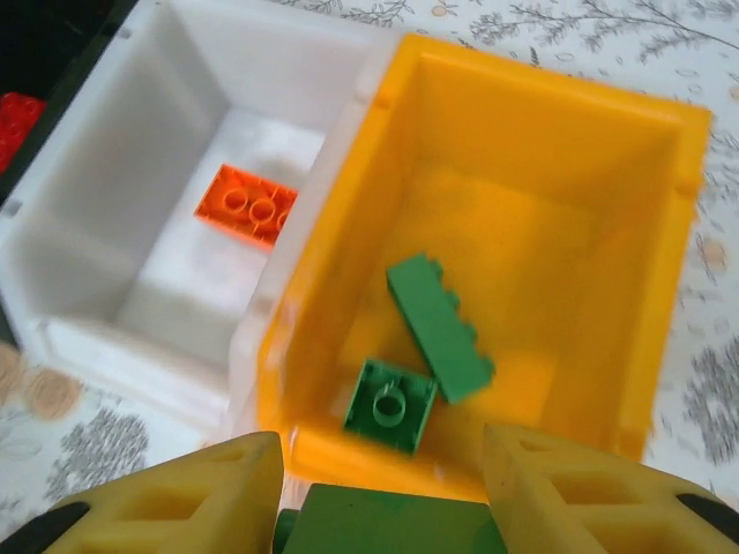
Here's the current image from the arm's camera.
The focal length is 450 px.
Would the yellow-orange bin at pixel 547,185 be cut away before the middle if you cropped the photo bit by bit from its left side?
No.
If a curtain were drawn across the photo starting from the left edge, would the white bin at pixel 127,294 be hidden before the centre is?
Yes.
